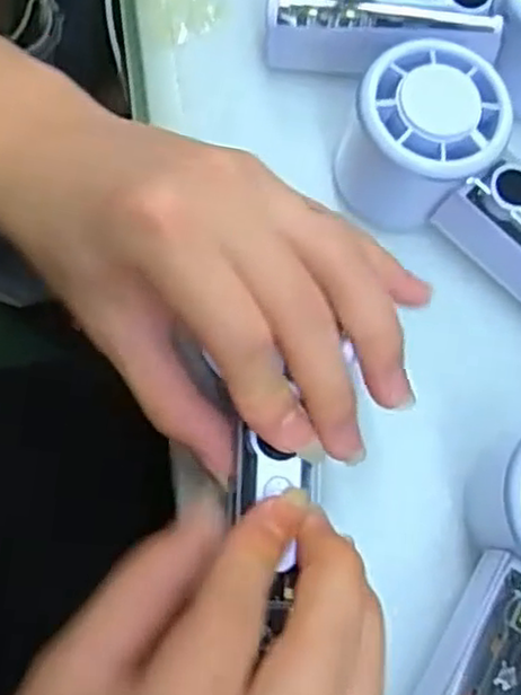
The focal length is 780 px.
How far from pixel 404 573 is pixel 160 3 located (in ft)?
0.913

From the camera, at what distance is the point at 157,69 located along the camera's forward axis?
14.39 inches

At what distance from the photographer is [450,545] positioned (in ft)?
0.970

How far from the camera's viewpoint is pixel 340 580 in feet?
0.731

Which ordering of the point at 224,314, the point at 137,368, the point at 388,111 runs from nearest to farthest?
the point at 224,314 → the point at 137,368 → the point at 388,111

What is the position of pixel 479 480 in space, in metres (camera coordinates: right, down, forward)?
(0.084, 0.050, 0.303)

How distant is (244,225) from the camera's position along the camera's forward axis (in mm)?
231

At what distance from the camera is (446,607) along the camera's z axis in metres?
0.285

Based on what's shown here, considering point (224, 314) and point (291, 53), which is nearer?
point (224, 314)

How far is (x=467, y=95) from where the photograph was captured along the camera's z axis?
28.7 cm

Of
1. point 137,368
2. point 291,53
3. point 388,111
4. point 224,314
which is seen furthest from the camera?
point 291,53

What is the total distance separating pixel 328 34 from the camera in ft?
1.086

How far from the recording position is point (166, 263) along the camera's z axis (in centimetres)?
22.2

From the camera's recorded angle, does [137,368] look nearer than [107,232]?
No

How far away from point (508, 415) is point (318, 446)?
97 millimetres

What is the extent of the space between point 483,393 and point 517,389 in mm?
13

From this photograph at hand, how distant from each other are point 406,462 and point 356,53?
17.8 centimetres

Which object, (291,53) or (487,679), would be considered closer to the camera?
(487,679)

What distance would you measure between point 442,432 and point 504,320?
0.174 ft

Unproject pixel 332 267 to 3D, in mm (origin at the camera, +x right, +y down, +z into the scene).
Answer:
(23, -26, 245)

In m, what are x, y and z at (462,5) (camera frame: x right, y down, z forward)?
(0.085, -0.143, 0.320)

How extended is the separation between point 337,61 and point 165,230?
17.0cm

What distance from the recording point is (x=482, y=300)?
32.7cm
